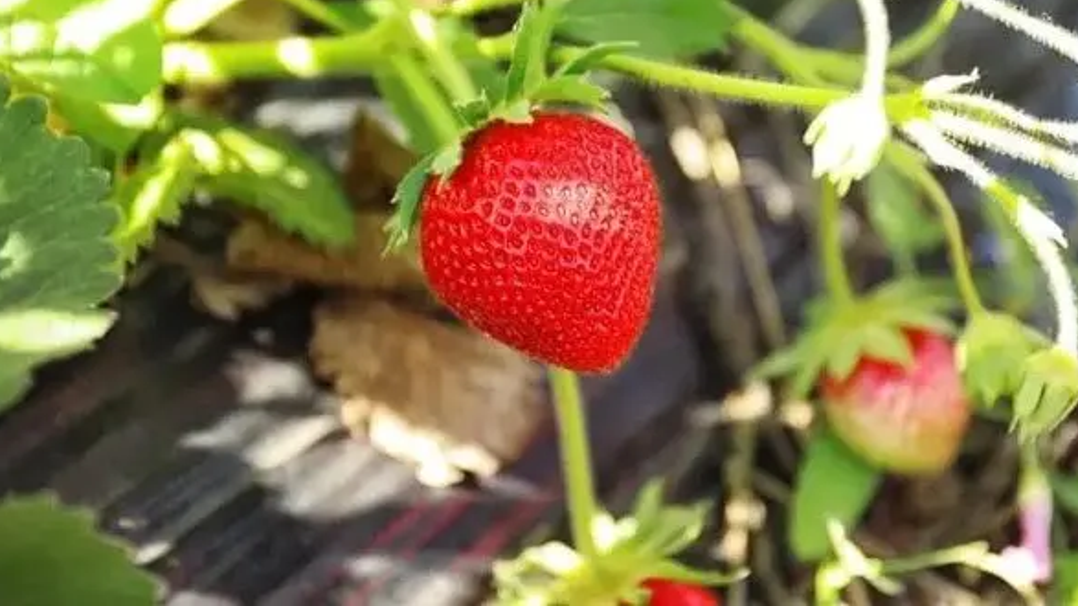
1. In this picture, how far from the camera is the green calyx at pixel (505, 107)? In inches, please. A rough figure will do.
13
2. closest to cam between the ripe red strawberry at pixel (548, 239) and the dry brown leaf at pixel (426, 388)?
ripe red strawberry
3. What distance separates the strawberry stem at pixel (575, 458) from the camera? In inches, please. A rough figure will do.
14
